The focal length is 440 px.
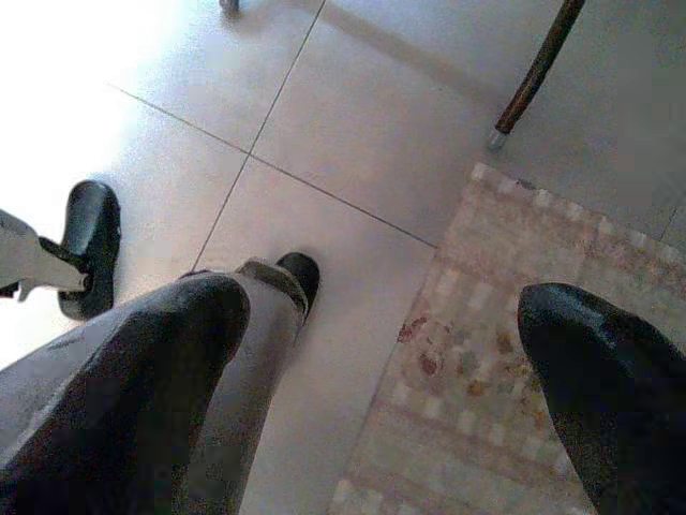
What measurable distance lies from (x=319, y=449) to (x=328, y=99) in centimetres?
48.9

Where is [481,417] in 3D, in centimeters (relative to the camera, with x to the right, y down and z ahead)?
(19.6, 22.9, 61.1)

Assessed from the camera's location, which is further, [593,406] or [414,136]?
[414,136]

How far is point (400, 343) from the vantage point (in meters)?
0.61

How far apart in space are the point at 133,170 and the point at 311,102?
0.859 feet

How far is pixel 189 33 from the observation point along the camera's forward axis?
22.74 inches

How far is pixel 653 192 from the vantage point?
60.2 cm

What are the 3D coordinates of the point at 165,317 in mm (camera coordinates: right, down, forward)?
(-30, 10, 73)

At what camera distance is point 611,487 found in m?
0.07

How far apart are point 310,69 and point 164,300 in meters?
0.57

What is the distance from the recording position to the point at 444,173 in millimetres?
595

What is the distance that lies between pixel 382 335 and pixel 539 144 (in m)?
0.34

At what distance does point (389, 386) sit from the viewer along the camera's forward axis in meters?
0.61

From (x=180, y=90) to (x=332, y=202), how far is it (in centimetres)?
25.8

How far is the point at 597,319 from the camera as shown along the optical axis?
0.243 feet

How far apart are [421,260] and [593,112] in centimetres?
31.4

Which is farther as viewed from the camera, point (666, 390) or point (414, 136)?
point (414, 136)

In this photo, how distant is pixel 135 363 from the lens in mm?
63

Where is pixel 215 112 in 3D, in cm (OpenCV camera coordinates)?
(-17.6, -19.8, 58.5)

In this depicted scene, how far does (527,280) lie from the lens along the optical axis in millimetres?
605
